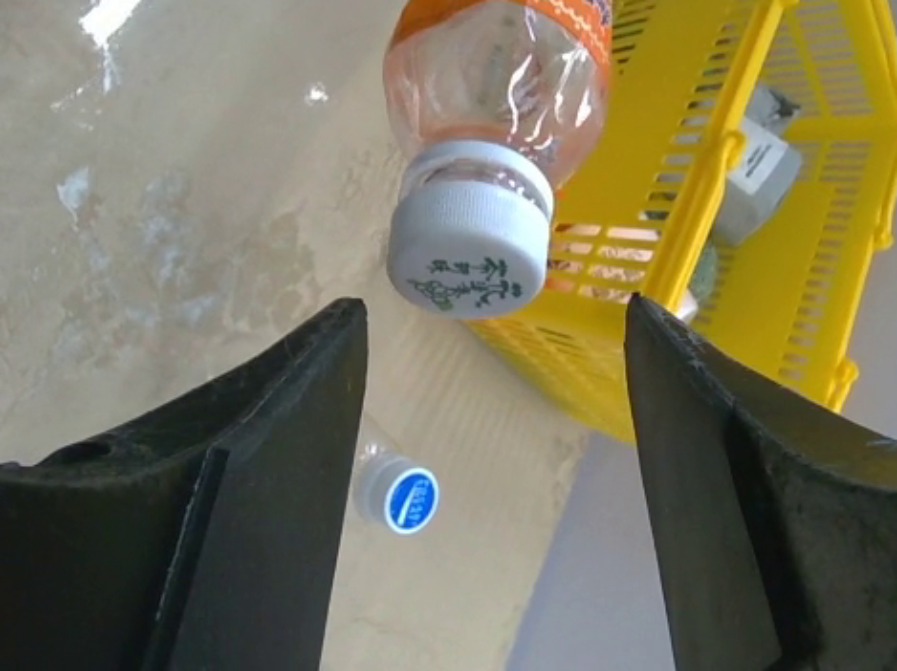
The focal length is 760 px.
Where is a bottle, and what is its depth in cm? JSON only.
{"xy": [394, 490], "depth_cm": 32.8}
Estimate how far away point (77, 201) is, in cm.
41.5
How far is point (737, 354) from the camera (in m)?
0.712
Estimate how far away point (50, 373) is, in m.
0.409
